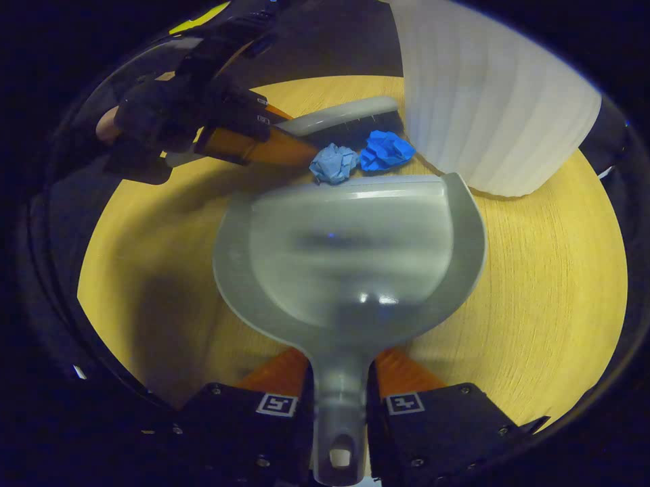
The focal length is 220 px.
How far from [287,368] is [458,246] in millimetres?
154

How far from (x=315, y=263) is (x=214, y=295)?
12.6 cm

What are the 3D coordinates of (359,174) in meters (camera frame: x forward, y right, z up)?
(0.228, 0.037, 0.087)

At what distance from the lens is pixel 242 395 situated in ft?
0.218

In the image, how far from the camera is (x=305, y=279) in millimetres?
175

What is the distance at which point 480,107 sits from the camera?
9.2 centimetres

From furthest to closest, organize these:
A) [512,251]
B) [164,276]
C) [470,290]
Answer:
[164,276], [512,251], [470,290]

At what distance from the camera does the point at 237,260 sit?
0.582 feet

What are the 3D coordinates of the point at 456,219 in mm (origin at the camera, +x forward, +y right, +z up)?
(155, 107, 23)

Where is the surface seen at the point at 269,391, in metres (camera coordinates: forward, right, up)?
(0.077, -0.028, -0.078)

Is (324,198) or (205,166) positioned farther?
(205,166)

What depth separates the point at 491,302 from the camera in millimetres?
142

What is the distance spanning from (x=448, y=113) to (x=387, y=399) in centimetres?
21.6

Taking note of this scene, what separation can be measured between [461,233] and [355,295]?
10.1cm

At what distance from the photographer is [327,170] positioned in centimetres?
19.2

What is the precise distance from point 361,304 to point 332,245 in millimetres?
60

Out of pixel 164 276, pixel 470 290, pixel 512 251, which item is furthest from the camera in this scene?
pixel 164 276

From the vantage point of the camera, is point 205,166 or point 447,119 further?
point 205,166

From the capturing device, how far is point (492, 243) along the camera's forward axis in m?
0.164

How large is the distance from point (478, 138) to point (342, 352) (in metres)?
0.202

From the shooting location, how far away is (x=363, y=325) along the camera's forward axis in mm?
147

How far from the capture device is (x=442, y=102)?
11.9cm
